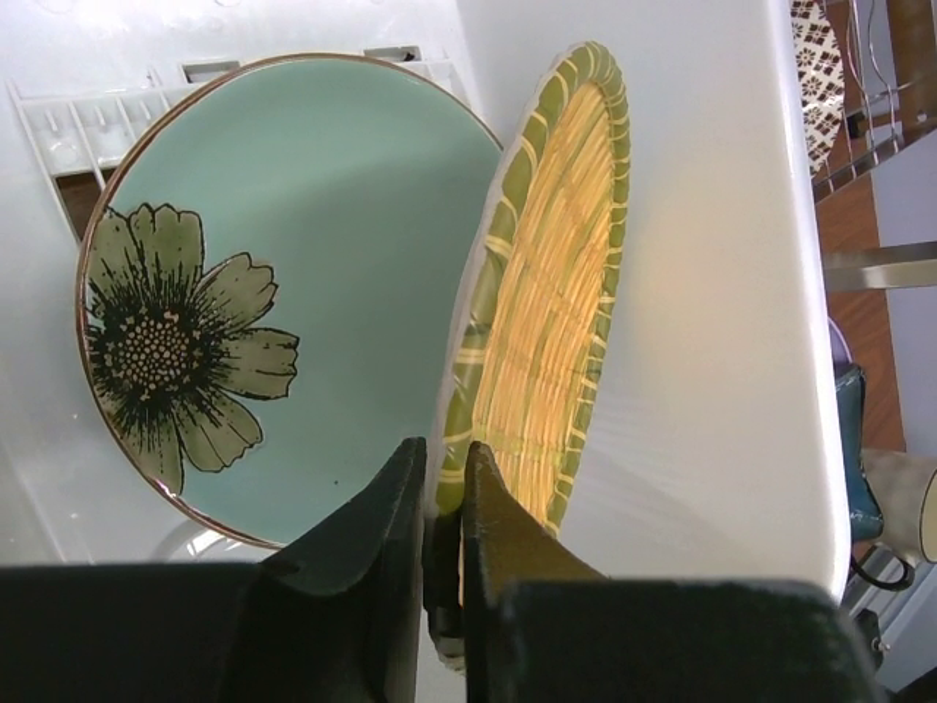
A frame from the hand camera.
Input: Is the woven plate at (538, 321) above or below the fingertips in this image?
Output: The woven plate at (538, 321) appears above the fingertips in the image.
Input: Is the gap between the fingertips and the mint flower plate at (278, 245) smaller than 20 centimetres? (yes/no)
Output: yes
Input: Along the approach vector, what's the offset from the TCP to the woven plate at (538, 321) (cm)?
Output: About 5.2 centimetres along the axis.
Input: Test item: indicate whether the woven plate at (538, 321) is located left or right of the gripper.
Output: Right, I think.
